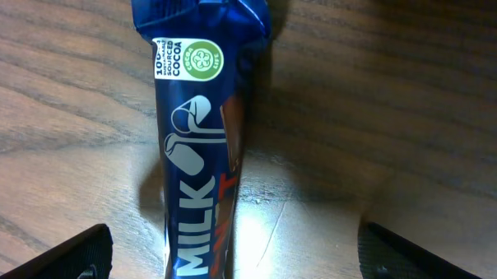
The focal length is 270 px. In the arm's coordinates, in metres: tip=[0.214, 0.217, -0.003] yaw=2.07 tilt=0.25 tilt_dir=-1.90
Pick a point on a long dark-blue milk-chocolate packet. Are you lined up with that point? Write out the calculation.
Long dark-blue milk-chocolate packet: at (206, 35)
Spot straight below the gripper: (230, 244)
Offset right in the image ≈ -0.003 m
Offset up in the image ≈ 0.068 m
Image right, in the arm's axes = (cos(yaw), sin(yaw)) = (cos(2.07), sin(2.07)) = (-0.479, 0.878)
Image up, in the arm's axes = (-sin(yaw), cos(yaw)) = (-0.878, -0.479)
Move = offset right · image right + offset up · image up = -0.003 · (-0.479, 0.878) + 0.068 · (-0.878, -0.479) = (-0.058, -0.035) m
Target = tip + move = (0.214, 0.217) + (-0.058, -0.035) = (0.156, 0.182) m
Distance to move = √((-0.058)² + (-0.035)²) = 0.068 m
Lined up (within 0.02 m)? 0.068 ≥ 0.02, so no
